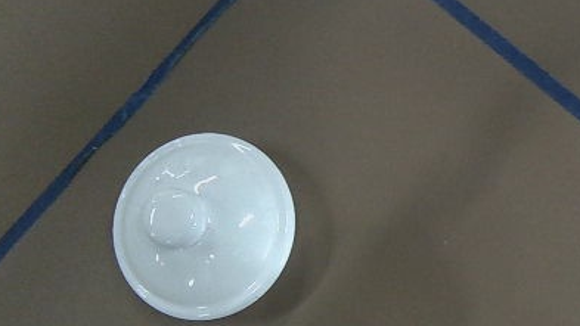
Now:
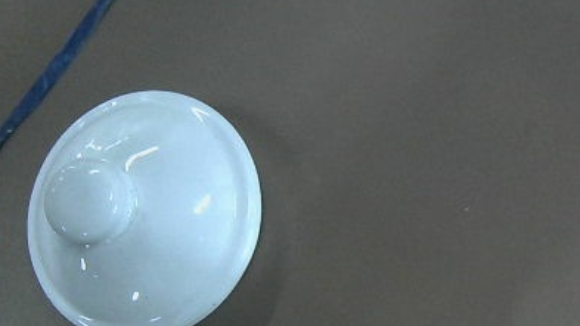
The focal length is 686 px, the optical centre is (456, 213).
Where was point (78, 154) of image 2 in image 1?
[157, 177]
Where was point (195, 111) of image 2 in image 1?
[249, 153]
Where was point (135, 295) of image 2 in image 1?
[191, 283]
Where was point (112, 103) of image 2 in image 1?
[182, 141]
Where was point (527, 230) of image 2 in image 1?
[488, 262]
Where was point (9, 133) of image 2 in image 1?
[94, 150]
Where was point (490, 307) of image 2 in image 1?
[457, 315]
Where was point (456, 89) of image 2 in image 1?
[445, 153]
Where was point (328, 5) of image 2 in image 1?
[353, 79]
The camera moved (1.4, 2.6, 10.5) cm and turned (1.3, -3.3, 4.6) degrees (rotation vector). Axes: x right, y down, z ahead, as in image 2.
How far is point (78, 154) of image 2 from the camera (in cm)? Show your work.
In image 1: (157, 177)
Lens distortion: small
With the camera's turn undone = (157, 177) rotated by (-1.3, 3.3, -4.6) degrees = (202, 215)
Shift in x = 202 - 78 = 124 px
Pixels from centre = 202 - 456 = -254 px
Depth = (focal length · move right - pixels from centre · move ahead) / shift = (686 · 1.4 - (-254) · 10.5) / 124 = (960.4 - (-2667)) / 124 = 3627.4 / 124 = 29.3 cm
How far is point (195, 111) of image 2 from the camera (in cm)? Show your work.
In image 1: (249, 153)
Lens distortion: small
With the camera's turn undone = (249, 153) rotated by (-1.3, 3.3, -4.6) degrees = (288, 184)
Shift in x = 288 - 195 = 93 px
Pixels from centre = 288 - 456 = -168 px
Depth = (focal length · move right - pixels from centre · move ahead) / shift = (686 · 1.4 - (-168) · 10.5) / 93 = (960.4 - (-1764)) / 93 = 2724.4 / 93 = 29.3 cm
